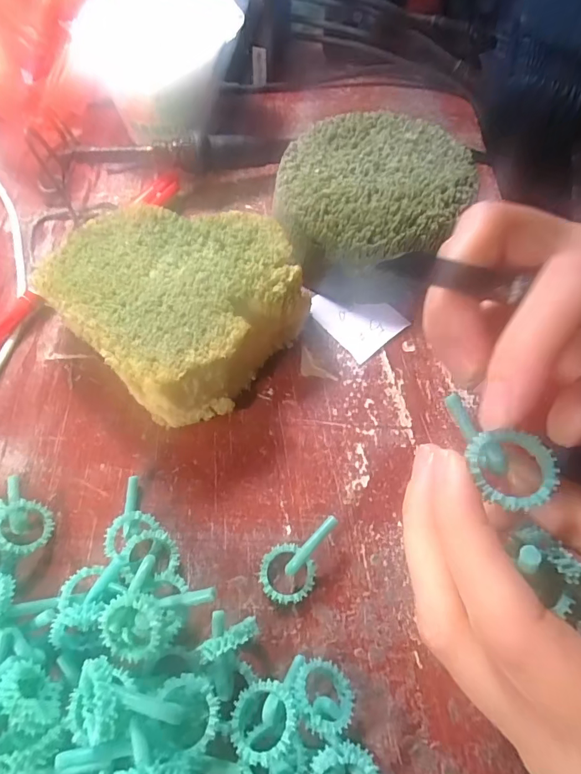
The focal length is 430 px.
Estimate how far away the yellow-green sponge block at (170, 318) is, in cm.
20.8
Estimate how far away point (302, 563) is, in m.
0.16
